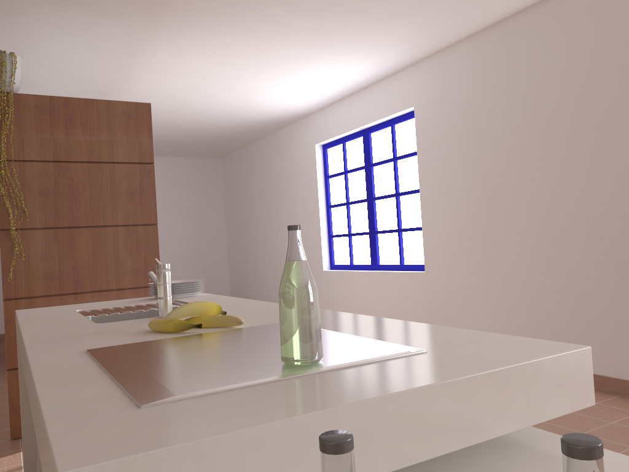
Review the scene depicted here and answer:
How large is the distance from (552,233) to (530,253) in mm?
223

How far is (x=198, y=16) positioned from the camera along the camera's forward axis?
3460 millimetres

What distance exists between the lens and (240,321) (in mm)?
1385

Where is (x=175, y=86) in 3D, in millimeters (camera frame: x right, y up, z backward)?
(-1249, 1338, -4892)

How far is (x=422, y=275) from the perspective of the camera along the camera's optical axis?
470cm

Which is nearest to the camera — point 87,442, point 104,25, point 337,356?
point 87,442

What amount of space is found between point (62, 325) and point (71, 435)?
1195 millimetres

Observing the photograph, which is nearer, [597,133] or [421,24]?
[597,133]

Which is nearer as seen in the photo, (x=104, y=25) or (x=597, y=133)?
(x=597, y=133)

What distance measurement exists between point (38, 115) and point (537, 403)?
3.27 metres

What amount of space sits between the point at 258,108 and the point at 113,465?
553cm

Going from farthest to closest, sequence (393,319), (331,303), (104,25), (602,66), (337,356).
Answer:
(331,303) > (104,25) > (602,66) > (393,319) > (337,356)

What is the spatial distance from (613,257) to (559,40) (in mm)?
1411

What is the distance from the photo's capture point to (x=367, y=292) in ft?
17.8

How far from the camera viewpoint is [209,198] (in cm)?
866

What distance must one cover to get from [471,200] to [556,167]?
30.0 inches

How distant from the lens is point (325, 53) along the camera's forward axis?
4286 millimetres

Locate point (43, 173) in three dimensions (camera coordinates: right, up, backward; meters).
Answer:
(-1.61, 0.37, -3.24)

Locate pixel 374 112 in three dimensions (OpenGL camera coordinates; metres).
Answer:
(0.57, 1.17, -5.19)

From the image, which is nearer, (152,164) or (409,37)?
(152,164)

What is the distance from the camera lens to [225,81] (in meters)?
4.82

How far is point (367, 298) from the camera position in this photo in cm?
544

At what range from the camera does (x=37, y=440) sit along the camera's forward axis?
87cm
